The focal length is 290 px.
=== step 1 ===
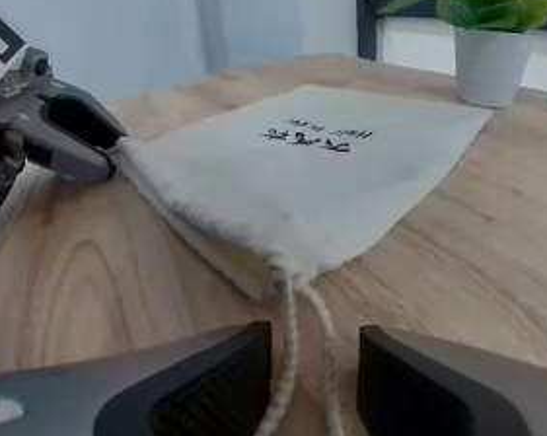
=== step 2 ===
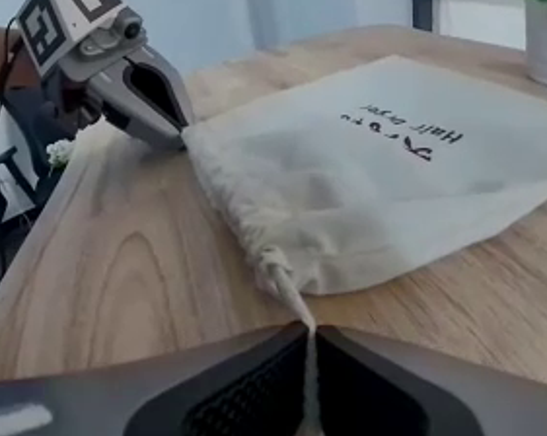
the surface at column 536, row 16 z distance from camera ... 19.4cm
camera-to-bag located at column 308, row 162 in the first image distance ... 22.4cm
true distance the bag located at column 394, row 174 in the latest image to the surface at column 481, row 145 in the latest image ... 7.1cm
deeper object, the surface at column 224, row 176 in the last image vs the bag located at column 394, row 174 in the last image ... the surface at column 224, row 176 in the last image
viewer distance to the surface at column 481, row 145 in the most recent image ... 16.2cm
